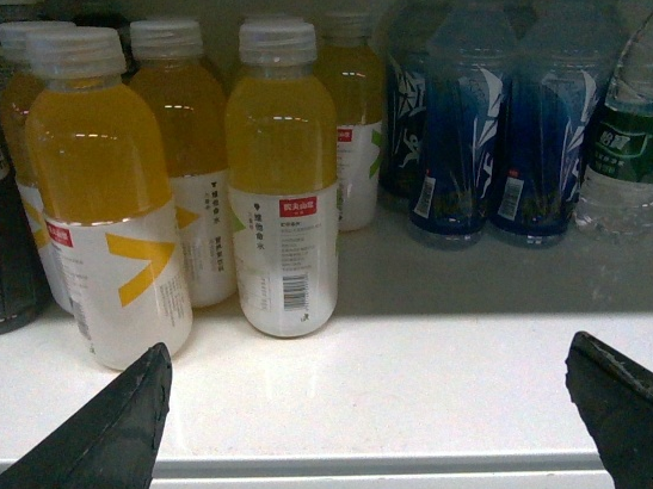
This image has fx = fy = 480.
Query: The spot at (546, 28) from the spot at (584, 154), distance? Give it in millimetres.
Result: 106 mm
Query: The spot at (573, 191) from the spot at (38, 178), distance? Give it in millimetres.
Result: 388 mm
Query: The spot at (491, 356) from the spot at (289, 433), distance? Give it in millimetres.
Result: 138 mm
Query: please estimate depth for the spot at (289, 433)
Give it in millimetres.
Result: 250 mm
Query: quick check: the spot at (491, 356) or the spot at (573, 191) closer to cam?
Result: the spot at (491, 356)
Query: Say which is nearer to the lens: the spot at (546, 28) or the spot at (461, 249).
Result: the spot at (546, 28)
